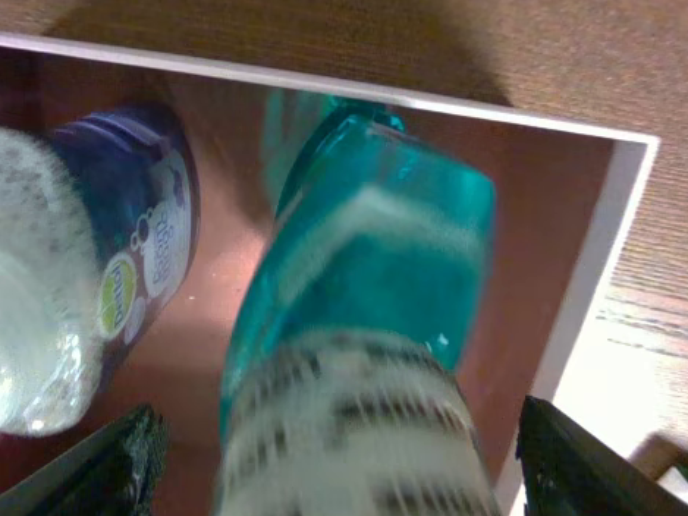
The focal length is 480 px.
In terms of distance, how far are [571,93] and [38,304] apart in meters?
0.194

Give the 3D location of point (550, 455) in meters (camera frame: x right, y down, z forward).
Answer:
(0.034, 0.033, 0.081)

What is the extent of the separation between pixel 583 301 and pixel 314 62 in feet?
0.422

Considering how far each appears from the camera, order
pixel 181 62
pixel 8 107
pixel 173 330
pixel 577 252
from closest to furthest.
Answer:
1. pixel 181 62
2. pixel 577 252
3. pixel 8 107
4. pixel 173 330

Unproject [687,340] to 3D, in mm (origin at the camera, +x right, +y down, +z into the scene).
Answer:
(160, 39, 228)

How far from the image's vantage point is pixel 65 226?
0.343ft

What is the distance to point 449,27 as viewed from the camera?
0.181 meters

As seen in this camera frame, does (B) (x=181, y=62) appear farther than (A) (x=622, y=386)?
No

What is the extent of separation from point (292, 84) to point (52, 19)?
5.43 inches

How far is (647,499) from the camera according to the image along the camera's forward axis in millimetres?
60

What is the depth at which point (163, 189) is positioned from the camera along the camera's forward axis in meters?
0.159

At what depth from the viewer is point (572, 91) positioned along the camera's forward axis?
0.189m

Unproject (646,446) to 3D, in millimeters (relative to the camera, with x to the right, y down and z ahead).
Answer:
(154, 96, 250)

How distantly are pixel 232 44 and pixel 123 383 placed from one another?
170mm

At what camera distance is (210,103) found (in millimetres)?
189

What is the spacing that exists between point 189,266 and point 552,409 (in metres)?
0.159

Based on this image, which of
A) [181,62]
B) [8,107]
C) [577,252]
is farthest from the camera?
[8,107]

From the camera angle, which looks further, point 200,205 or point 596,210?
point 200,205

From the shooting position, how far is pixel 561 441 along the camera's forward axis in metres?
0.077

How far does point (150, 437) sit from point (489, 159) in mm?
162

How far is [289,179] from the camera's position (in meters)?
0.187

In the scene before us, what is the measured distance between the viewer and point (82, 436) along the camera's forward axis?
24.4cm
